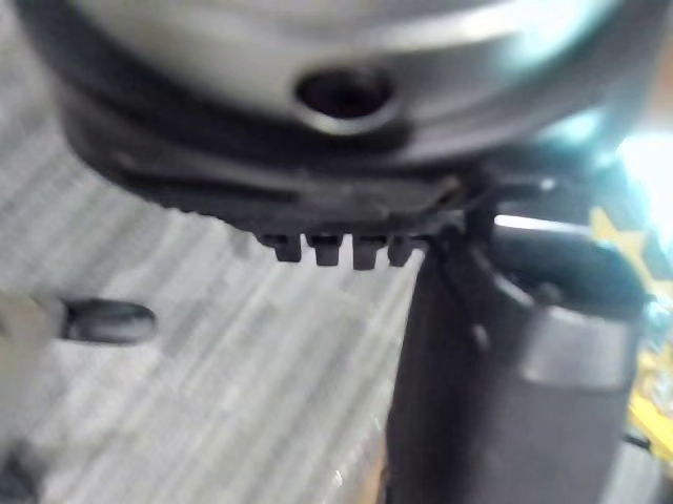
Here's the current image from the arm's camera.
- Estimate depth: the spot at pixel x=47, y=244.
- 49.9 cm.
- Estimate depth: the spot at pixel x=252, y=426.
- 66.5 cm.
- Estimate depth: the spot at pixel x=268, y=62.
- 4.4 cm.
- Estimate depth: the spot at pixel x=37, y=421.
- 49.1 cm.
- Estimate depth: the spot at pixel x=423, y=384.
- 6.8 cm.
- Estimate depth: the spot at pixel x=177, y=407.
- 59.8 cm.
